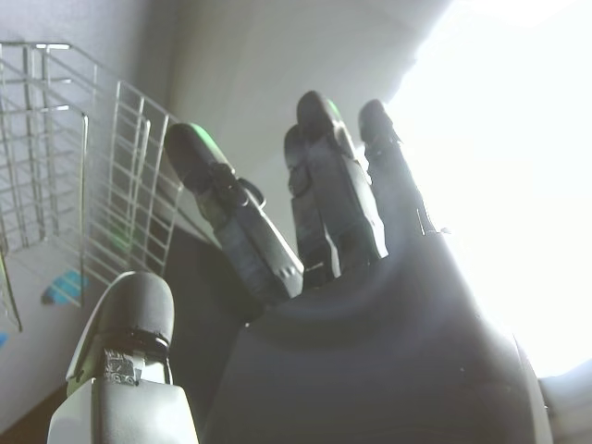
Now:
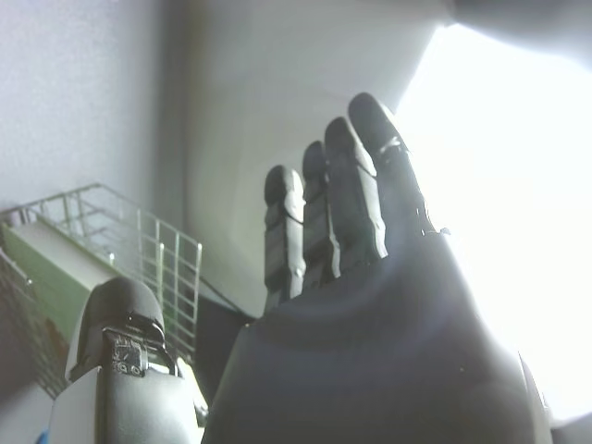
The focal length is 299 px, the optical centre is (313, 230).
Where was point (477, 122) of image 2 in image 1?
[511, 64]
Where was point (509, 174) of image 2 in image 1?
[526, 129]
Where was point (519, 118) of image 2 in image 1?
[554, 68]
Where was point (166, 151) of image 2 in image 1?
[156, 30]
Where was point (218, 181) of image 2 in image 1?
[211, 85]
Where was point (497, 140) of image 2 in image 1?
[525, 88]
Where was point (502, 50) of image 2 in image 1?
out of view
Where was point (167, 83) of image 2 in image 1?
out of view
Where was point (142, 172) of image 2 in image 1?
[125, 48]
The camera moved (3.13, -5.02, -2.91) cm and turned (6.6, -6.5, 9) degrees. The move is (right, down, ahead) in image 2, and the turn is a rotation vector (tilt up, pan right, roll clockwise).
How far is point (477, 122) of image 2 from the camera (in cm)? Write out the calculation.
In image 1: (511, 64)
Lens distortion: small
Corrected for the turn = (511, 64) rotated by (-6.6, 6.5, -9) degrees = (522, 64)
Parallax in y = 64 − 122 = -58 px
Pixels from centre = 64 − 230 = -166 px
Depth = (focal length × move down − pixels from centre × move ahead) / parallax = (299 × (-5.02) − (-166) × (-2.91)) / (-58) = (-1500.98 − 483.06) / (-58) = -1984.04 / (-58) = 34.2 cm
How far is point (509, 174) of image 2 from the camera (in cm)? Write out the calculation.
In image 1: (526, 129)
Lens distortion: small
Corrected for the turn = (526, 129) rotated by (-6.6, 6.5, -9) degrees = (554, 123)
Parallax in y = 123 − 174 = -51 px
Pixels from centre = 123 − 230 = -107 px
Depth = (focal length × move down − pixels from centre × move ahead) / parallax = (299 × (-5.02) − (-107) × (-2.91)) / (-51) = (-1500.98 − 311.37) / (-51) = -1812.35 / (-51) = 35.5 cm
